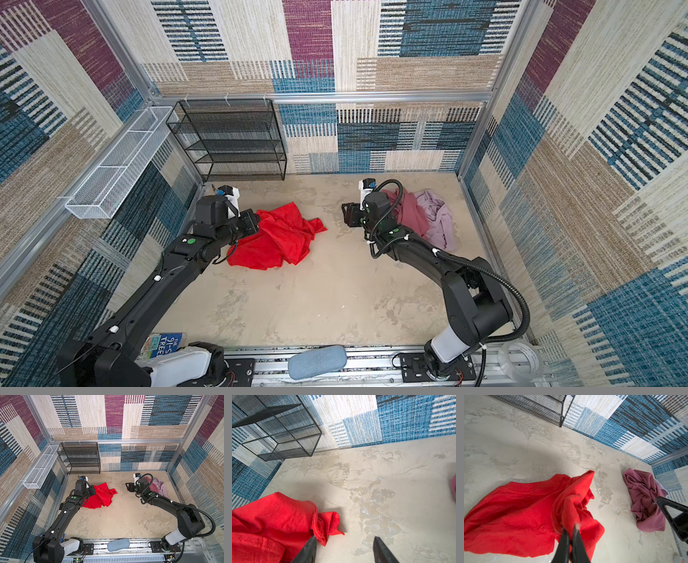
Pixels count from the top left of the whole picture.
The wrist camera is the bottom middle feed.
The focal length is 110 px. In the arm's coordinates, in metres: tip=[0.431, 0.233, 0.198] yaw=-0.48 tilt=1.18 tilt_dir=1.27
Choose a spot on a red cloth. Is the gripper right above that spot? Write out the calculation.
Red cloth: pixel (242, 538)
Spot straight below the gripper: (379, 562)
Gap right in the image ≈ -0.209 m
Gap up in the image ≈ 0.031 m
Image right, in the arm's axes = (cos(yaw), sin(yaw)) = (cos(-0.48), sin(-0.48)) = (0.887, -0.462)
Image up, in the arm's axes = (-sin(yaw), cos(yaw)) = (0.462, 0.887)
Move = gap right · image right + gap up · image up = -0.209 · (0.887, -0.462) + 0.031 · (0.462, 0.887) = (-0.171, 0.124) m
Goal = tip + move = (0.431, 0.233) + (-0.171, 0.124) = (0.260, 0.357) m
Distance to move = √((-0.171)² + 0.124²) = 0.211 m
Lined up (within 0.02 m)? 0.211 ≥ 0.02, so no
